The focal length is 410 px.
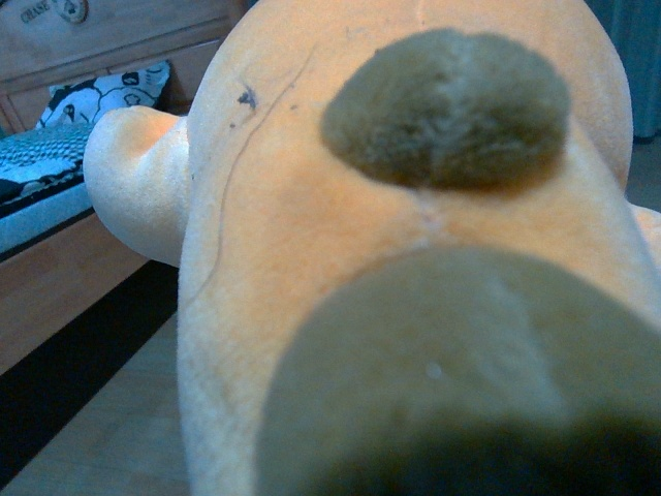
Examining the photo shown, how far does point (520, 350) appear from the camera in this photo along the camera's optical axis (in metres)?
0.057

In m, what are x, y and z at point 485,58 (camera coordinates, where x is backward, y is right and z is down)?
(-0.072, 0.027, -0.034)

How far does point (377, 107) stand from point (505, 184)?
0.026 metres

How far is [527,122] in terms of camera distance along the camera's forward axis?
70 millimetres

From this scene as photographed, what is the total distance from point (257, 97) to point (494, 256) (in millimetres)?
53

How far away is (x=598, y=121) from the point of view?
0.093m

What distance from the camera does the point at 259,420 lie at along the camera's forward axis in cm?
6.2

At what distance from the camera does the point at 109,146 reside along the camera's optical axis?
12.2 centimetres

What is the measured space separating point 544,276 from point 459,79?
34mm

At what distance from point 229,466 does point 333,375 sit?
0.83 inches

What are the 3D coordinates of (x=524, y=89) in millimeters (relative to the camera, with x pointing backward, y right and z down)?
(-72, 34, -29)

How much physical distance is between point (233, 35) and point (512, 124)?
74 mm

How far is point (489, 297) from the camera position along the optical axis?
0.060 metres

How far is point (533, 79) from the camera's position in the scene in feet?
0.248

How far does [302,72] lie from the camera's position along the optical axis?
78mm

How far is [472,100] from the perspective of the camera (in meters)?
0.065

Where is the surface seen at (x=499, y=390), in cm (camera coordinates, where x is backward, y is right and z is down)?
(-5.5, 2.3, 1.9)
